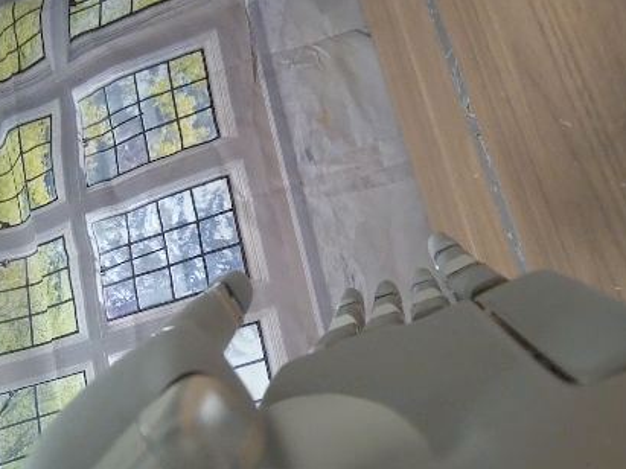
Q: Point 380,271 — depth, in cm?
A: 53.2 cm
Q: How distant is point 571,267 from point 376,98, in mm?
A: 441 mm
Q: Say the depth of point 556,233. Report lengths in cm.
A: 21.2 cm
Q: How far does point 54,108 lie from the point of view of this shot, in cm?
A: 68.7 cm
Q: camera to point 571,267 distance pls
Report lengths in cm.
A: 20.5 cm
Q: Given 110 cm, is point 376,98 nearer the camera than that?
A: yes
